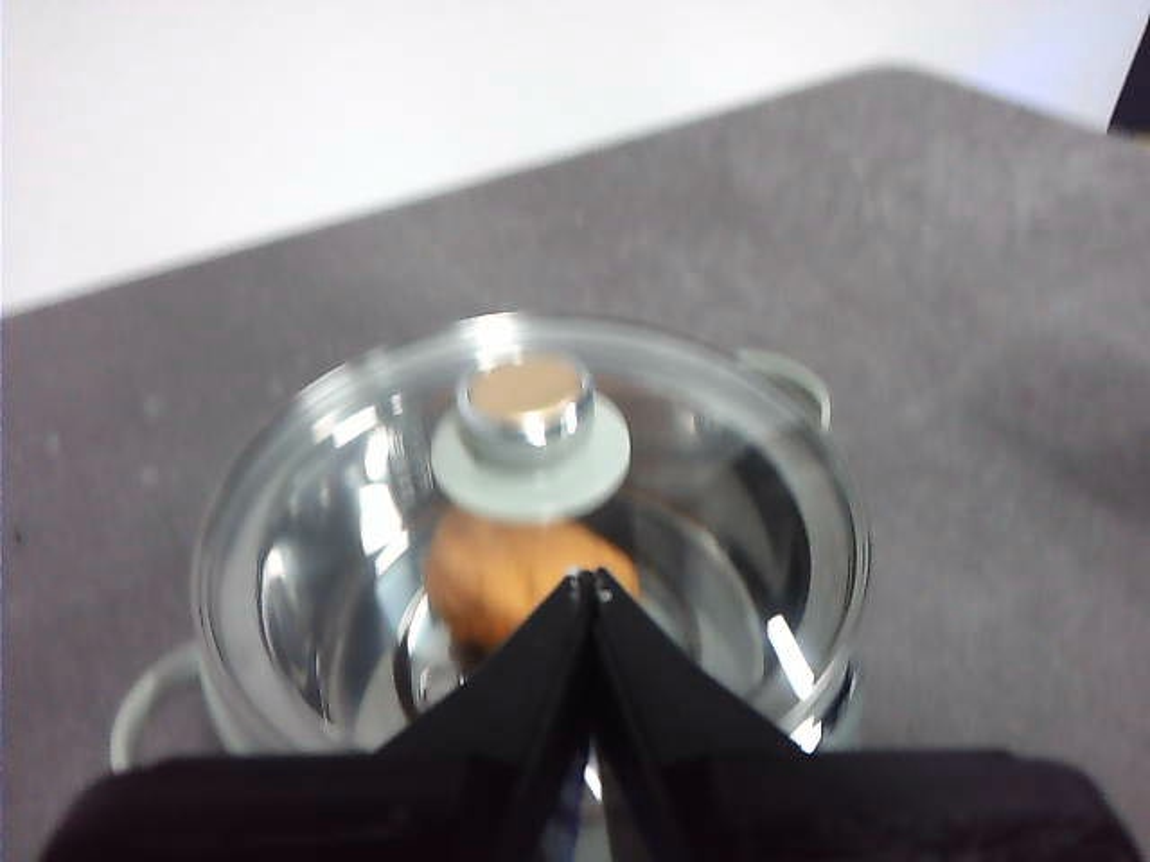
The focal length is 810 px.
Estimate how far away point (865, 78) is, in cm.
100.6
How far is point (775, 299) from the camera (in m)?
0.650
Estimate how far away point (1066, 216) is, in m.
0.733
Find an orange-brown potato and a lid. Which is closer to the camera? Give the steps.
Orange-brown potato: at (513, 571), depth ≈ 33.2 cm
Lid: at (530, 521), depth ≈ 27.1 cm
Compare the depths: 27.1 < 33.2
Closer to the camera: lid
